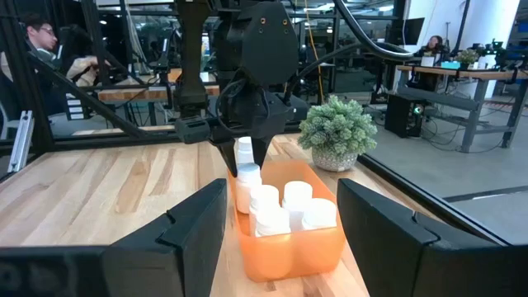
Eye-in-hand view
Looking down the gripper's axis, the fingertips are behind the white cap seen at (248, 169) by 27.1 cm.
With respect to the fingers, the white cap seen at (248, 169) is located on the left.
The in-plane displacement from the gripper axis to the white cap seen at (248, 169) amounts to 3.1 cm to the left and 11.7 cm down.
